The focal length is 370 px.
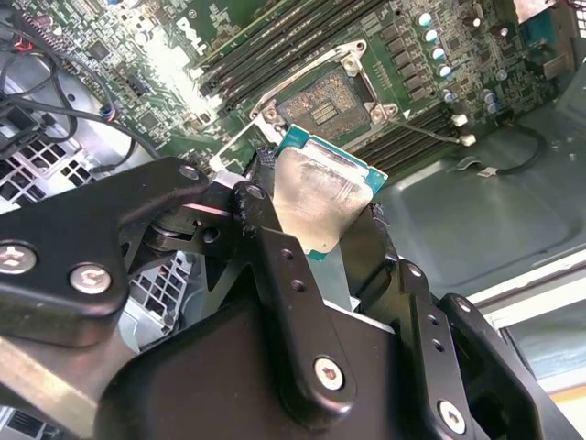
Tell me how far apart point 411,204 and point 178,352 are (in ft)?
0.889

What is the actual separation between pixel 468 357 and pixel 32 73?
338mm

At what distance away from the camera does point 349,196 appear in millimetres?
146

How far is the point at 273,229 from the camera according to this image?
0.099m

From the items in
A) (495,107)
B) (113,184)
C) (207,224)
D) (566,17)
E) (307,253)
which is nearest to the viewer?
(113,184)

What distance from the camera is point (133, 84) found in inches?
10.86

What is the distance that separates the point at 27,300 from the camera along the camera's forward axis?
5.3 centimetres

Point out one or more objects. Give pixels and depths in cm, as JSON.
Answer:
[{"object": "cpu", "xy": [320, 194], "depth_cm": 14.5}]

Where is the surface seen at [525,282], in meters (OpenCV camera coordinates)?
(0.126, 0.035, 0.193)

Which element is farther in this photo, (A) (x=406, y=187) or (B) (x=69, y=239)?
(A) (x=406, y=187)

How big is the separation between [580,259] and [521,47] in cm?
16.8

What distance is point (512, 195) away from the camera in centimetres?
24.9

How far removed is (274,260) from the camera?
0.272 ft

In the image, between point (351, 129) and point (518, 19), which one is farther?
point (351, 129)

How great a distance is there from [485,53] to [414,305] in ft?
0.814

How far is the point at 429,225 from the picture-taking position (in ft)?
0.897

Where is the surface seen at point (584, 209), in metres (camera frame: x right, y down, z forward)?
(0.171, -0.005, 0.210)

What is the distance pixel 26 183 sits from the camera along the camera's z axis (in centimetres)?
26.7
